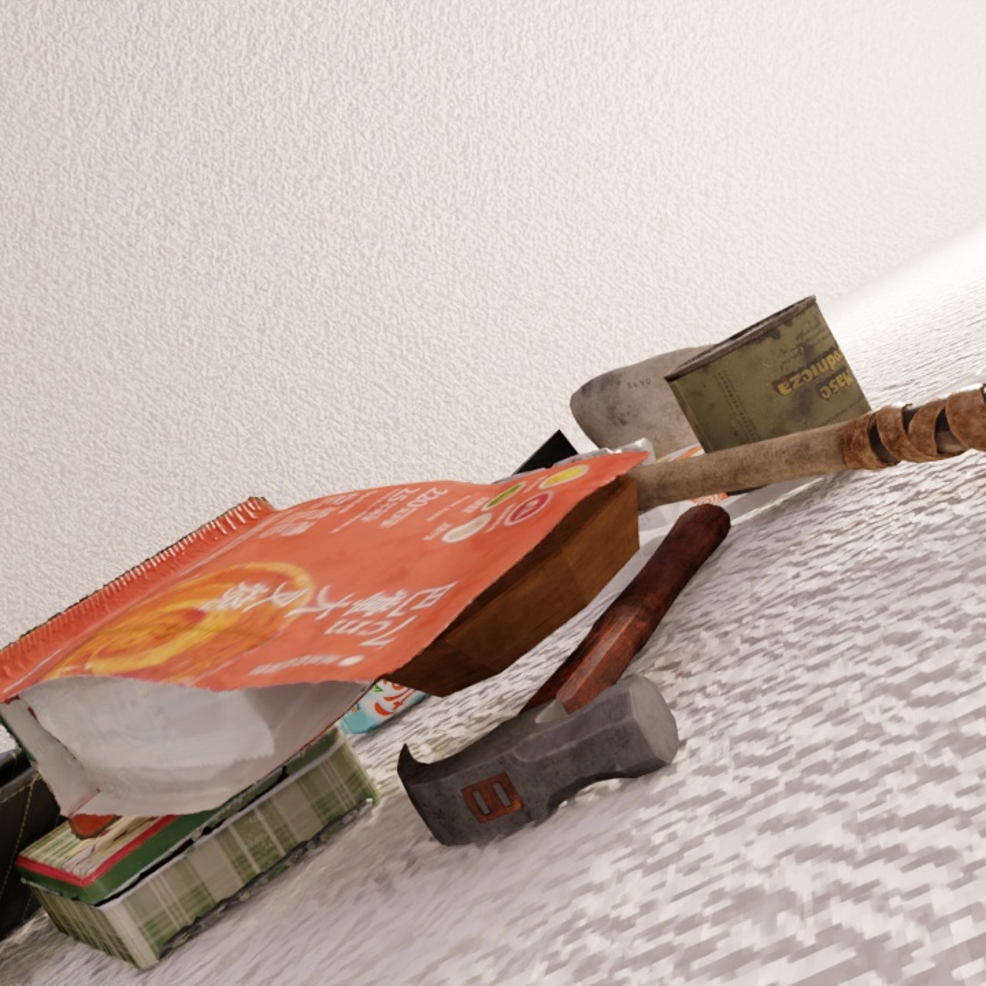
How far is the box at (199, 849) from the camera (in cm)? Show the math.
Opposite edges: (54, 925), (346, 738)
Actual size: about 15.5 cm
Size in pixels = sqrt((346 - 54)^2 + (925 - 738)^2) = 347 px
Focal length: about 1260 px
Distance from the camera = focal length * actual size / size in pixels = 1260 * 15.5 / 347 = 56.3 cm
